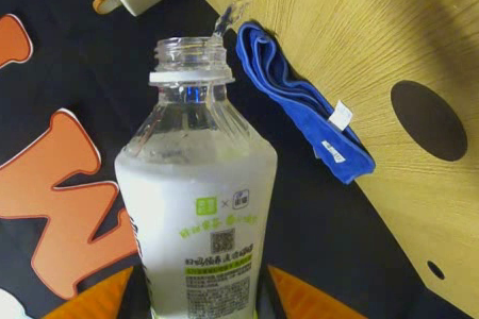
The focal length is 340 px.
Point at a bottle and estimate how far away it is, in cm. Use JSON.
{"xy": [195, 164], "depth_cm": 10.0}
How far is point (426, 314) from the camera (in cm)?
54.3
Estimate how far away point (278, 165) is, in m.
0.622
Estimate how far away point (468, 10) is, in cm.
14.4
